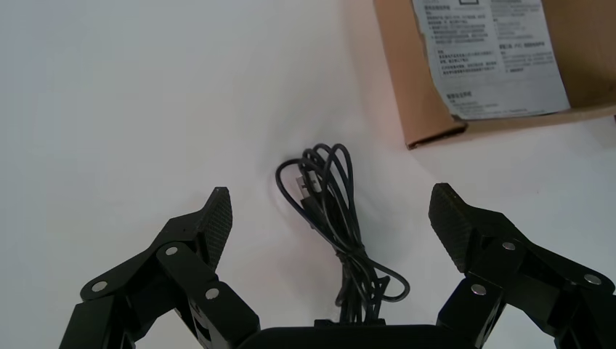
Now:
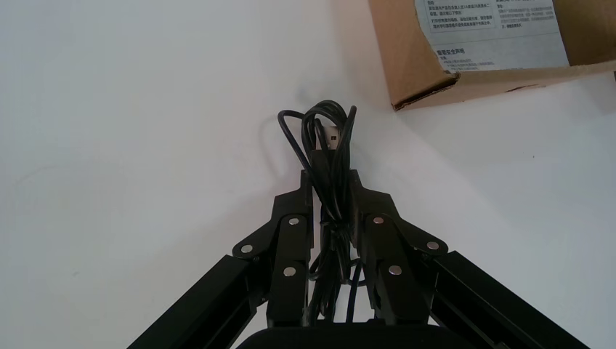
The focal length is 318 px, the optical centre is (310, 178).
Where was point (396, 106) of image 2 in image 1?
[409, 146]
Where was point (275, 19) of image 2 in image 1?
[303, 70]
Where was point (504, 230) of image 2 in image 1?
hidden
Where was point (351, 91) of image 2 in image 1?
[370, 132]
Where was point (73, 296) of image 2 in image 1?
hidden
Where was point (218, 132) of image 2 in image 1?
[252, 170]
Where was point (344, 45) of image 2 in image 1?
[363, 91]
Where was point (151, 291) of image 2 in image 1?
hidden
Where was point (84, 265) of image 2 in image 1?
hidden
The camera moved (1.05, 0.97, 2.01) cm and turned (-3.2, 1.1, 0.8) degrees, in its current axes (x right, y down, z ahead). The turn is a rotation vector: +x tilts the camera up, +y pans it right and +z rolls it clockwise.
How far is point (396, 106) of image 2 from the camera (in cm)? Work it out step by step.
Match in image 1: (409, 146)
Lens distortion: small
With the camera's turn undone = (409, 146) rotated by (3.2, -1.1, -0.8) degrees = (402, 127)
Parallax in y = 127 - 106 = 21 px
Pixels from centre = 127 - 178 = -51 px
Depth = (focal length * move down - pixels from centre * move ahead) / parallax = (318 * 0.97 - (-51) * 2.01) / 21 = (308.46 - (-102.51)) / 21 = 410.97 / 21 = 19.6 cm
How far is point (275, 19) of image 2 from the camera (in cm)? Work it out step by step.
Match in image 1: (303, 70)
Lens distortion: small
With the camera's turn undone = (303, 70) rotated by (3.2, -1.1, -0.8) degrees = (295, 50)
Parallax in y = 50 - 19 = 31 px
Pixels from centre = 50 - 178 = -128 px
Depth = (focal length * move down - pixels from centre * move ahead) / parallax = (318 * 0.97 - (-128) * 2.01) / 31 = (308.46 - (-257.28)) / 31 = 565.74 / 31 = 18.2 cm
